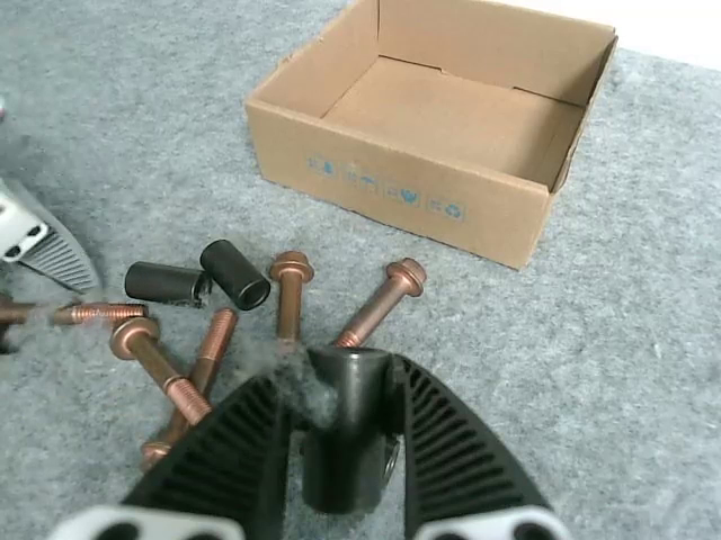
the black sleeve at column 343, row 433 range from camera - 11.4 cm
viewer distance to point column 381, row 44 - 35.4 cm
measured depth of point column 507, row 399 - 20.7 cm
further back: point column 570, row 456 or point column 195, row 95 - point column 195, row 95
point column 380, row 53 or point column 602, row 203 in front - point column 602, row 203
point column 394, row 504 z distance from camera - 18.3 cm
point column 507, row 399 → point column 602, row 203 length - 13.2 cm
